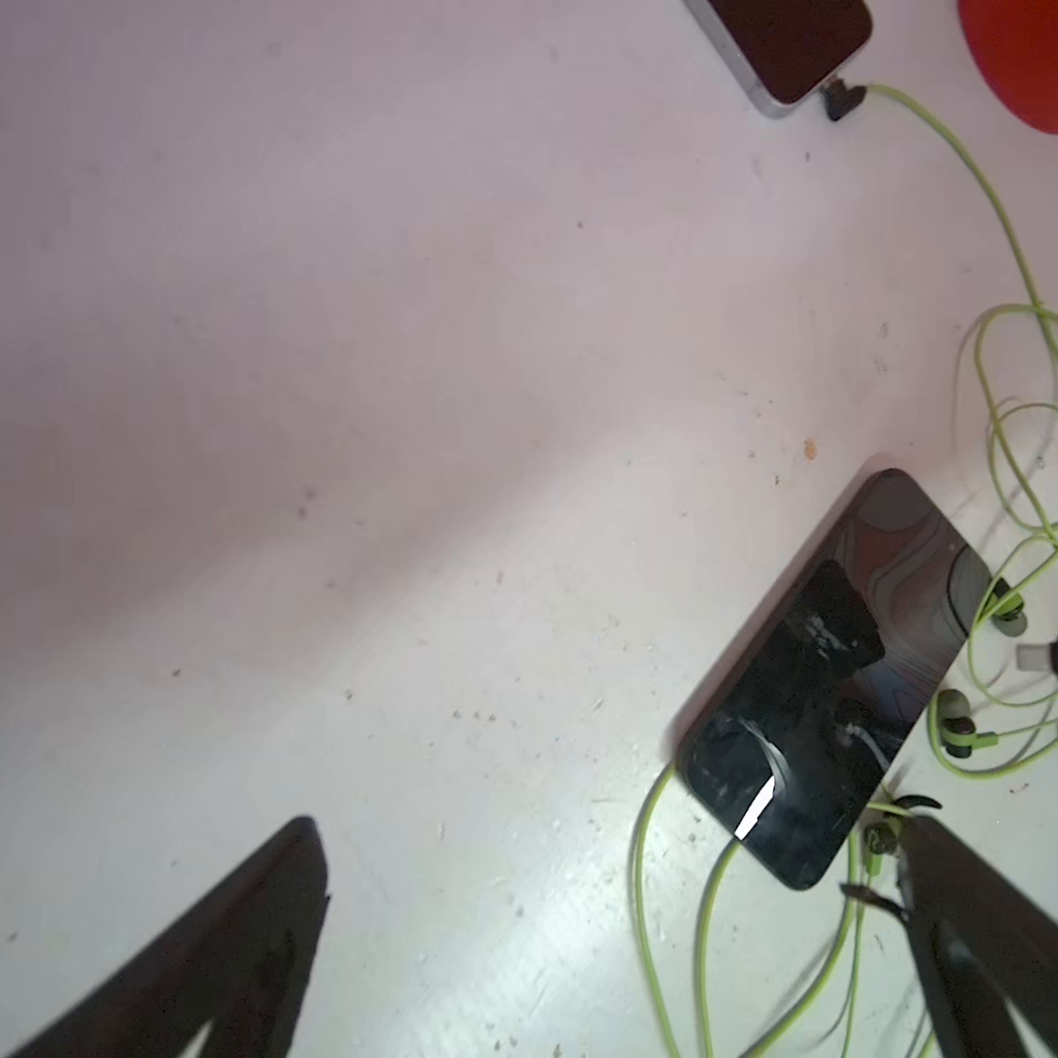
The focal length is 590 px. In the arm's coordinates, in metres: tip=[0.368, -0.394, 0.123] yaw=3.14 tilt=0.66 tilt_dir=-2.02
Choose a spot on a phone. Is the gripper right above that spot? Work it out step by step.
Phone: at (797, 736)
Spot straight below the gripper: (508, 722)
Gap right in the image ≈ 0.107 m
Gap up in the image ≈ -0.011 m
Image right, in the arm's axes = (cos(yaw), sin(yaw)) = (cos(3.14), sin(3.14)) = (-1.000, 0.002)
Image up, in the arm's axes = (-sin(yaw), cos(yaw)) = (-0.002, -1.000)
Move = gap right · image right + gap up · image up = 0.107 · (-1.000, 0.002) + (-0.011) · (-0.002, -1.000) = (-0.107, 0.011) m
Goal = tip + move = (0.368, -0.394) + (-0.107, 0.011) = (0.261, -0.383) m
Distance to move = √((-0.107)² + 0.011²) = 0.108 m
Lined up (within 0.02 m)? 0.108 ≥ 0.02, so no
